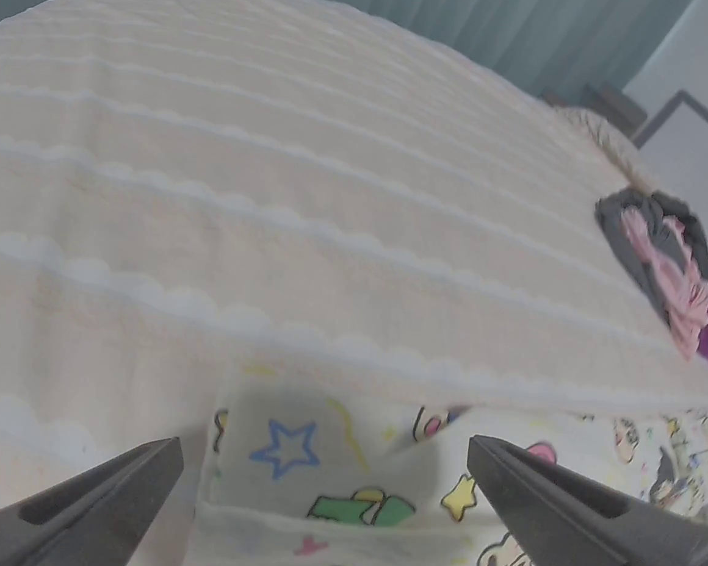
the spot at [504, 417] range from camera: 16.1 centimetres.
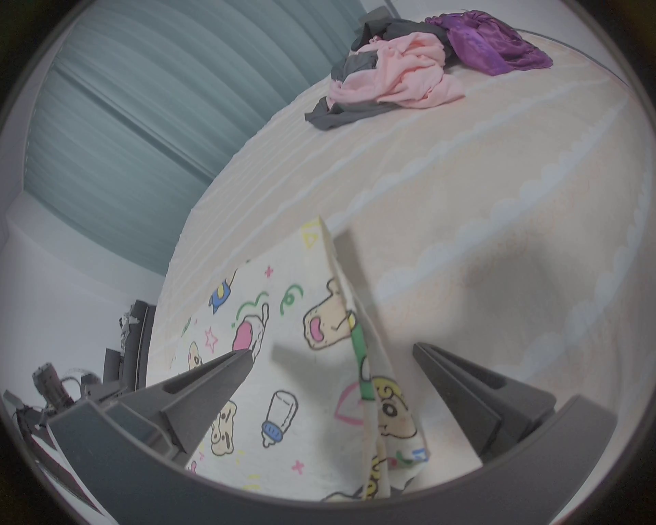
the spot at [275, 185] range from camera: 27.3 centimetres.
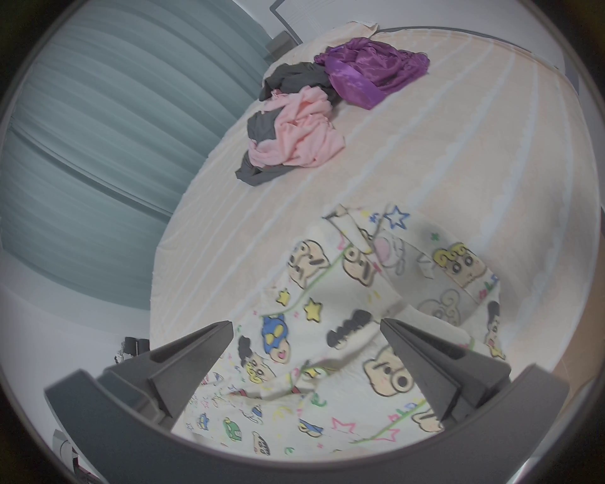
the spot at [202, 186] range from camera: 70.0 centimetres.
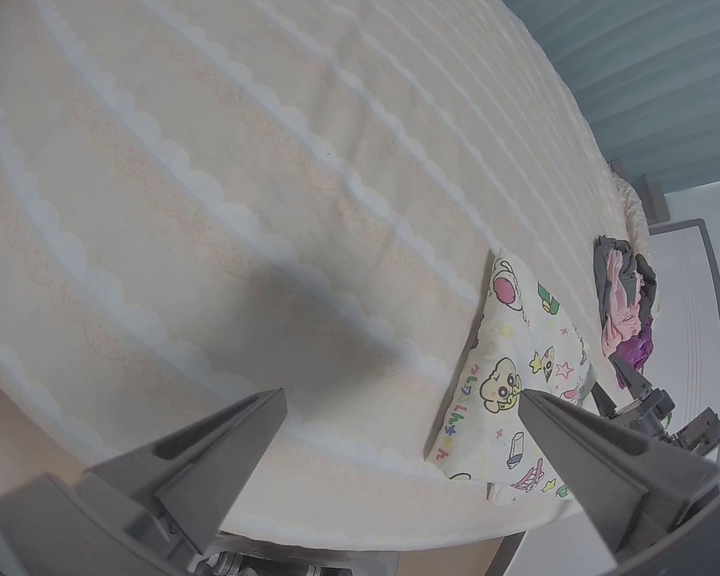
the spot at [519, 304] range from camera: 20.1 centimetres.
